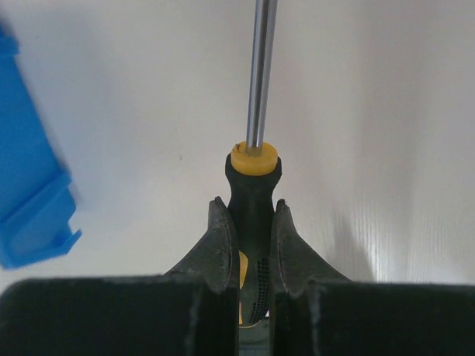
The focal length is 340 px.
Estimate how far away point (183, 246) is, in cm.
40.9
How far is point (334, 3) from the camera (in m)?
0.273
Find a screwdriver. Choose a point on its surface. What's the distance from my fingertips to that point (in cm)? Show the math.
Where the fingertips would meet: at (256, 208), depth ≈ 14.9 cm
Screwdriver: at (251, 160), depth ≈ 12.2 cm
Forward = object depth - fingertip depth = 12.2 - 14.9 = -2.7 cm
Right of the fingertips ≈ -0.2 cm
Down from the fingertips ≈ -2.0 cm
Total distance = sqrt(forward^2 + right^2 + down^2) = sqrt((-2.7)^2 + (-0.2)^2 + (-2.0)^2) = 3.4 cm
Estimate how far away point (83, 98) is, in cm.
32.1
